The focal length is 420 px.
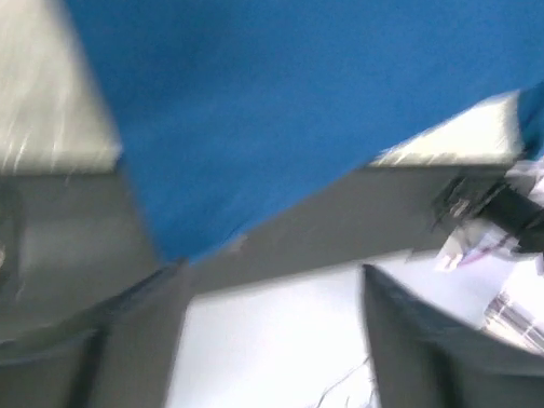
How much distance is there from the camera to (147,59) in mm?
229

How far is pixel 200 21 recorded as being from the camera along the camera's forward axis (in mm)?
232

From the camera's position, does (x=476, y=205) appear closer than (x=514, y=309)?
Yes

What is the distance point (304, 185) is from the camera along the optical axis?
13.24 inches

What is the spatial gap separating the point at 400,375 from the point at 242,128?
0.212 m

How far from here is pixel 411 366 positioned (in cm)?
8.6

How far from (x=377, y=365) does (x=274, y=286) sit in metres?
0.273

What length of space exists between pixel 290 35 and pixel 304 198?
13.0 centimetres

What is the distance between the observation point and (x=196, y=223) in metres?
0.299

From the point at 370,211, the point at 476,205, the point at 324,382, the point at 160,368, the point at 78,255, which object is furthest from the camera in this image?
the point at 324,382

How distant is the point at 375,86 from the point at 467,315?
54.2 cm

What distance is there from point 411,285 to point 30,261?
42.9cm

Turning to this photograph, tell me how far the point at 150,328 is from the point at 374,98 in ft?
0.885

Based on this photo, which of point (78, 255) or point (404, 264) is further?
point (404, 264)

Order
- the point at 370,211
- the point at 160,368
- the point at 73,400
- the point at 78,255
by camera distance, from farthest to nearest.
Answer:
1. the point at 370,211
2. the point at 78,255
3. the point at 160,368
4. the point at 73,400

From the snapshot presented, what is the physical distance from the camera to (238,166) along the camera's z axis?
0.962ft

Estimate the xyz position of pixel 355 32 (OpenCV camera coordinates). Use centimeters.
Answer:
(5.7, -11.5, 28.6)

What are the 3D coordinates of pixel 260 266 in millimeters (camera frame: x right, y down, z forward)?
(-9, 53, 361)

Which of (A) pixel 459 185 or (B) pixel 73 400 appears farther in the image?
(A) pixel 459 185

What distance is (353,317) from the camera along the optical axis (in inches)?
19.55

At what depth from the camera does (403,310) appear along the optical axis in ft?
0.319

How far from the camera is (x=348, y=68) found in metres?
0.299

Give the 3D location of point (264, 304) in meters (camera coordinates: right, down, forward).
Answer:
(-0.006, 0.095, 0.397)
